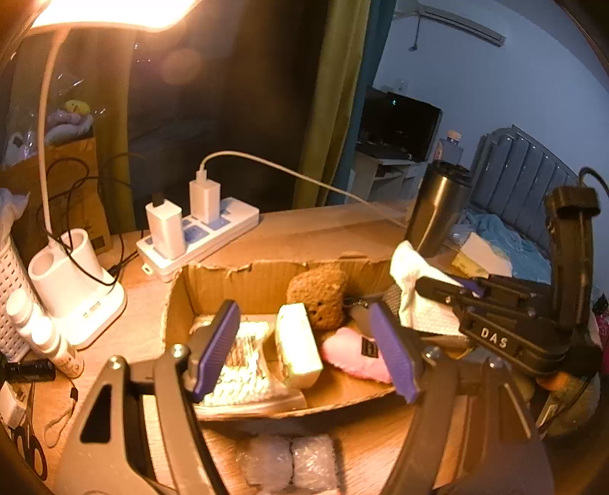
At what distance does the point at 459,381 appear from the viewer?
6.0cm

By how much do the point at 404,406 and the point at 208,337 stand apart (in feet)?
0.655

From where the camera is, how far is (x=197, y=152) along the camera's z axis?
0.566 metres

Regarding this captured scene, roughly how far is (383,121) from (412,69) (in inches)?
25.37

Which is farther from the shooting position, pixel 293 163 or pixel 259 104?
pixel 293 163

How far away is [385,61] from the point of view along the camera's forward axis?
1.443 m

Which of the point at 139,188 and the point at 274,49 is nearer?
the point at 139,188

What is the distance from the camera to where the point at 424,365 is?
0.069 metres

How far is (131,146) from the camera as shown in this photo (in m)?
0.378

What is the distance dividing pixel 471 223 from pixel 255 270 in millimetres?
1740

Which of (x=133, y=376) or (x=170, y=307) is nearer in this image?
(x=133, y=376)

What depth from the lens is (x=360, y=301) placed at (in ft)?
0.799

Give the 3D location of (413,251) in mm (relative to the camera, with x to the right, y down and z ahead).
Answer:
(109, 5, 212)

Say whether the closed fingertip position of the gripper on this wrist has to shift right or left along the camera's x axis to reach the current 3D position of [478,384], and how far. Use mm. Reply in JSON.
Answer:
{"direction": "right", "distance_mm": 66}

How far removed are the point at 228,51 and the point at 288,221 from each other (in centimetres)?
54.3

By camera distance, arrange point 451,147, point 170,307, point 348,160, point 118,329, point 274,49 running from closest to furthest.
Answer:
1. point 170,307
2. point 118,329
3. point 451,147
4. point 274,49
5. point 348,160

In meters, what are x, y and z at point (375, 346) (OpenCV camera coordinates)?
(0.066, 0.090, 0.189)

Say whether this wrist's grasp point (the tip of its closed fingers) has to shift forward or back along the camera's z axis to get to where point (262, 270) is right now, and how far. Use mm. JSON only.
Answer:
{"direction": "forward", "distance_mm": 74}

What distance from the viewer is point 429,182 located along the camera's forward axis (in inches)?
12.89

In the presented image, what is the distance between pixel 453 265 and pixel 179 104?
2.345 ft

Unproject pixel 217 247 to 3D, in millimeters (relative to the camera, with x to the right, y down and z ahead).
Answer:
(-117, 2, 307)

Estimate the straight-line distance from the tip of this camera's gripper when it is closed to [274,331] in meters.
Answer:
0.094

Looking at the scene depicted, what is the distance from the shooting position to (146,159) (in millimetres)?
429

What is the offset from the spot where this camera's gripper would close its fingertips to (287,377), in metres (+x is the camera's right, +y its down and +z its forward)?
(-0.012, 0.065, 0.027)

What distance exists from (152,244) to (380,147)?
142.9 cm

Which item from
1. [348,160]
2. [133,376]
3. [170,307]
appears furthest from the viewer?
[348,160]

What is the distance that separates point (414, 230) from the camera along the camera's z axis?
37.8 cm
